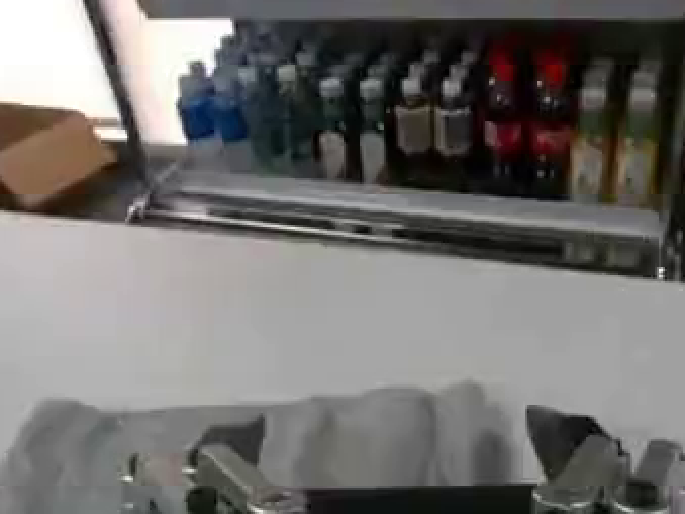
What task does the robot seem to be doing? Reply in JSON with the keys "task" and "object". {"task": "handling a cloth on a table, possibly to fold or spread it", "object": "grey cloth"}
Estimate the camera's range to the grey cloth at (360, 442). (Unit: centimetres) 23.6
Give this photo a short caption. Robot grippers at a grey cloth near bottled drinks
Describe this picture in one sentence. A crumpled grey cloth lies on a white table in front of two robot gripper parts, with a shelf of bottled drinks behind and a cardboard box to the left.
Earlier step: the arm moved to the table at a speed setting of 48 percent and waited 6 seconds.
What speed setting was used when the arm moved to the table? 48 percent
